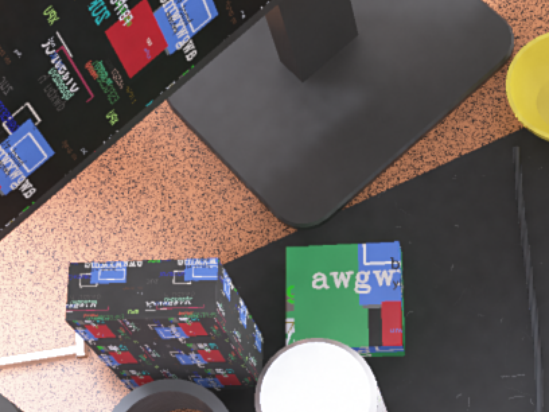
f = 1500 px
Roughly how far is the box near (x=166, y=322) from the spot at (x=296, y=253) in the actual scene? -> around 16.8 cm
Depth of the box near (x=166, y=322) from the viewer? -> around 88.8 cm
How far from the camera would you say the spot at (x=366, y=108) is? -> around 108.0 cm
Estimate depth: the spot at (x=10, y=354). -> around 106.5 cm
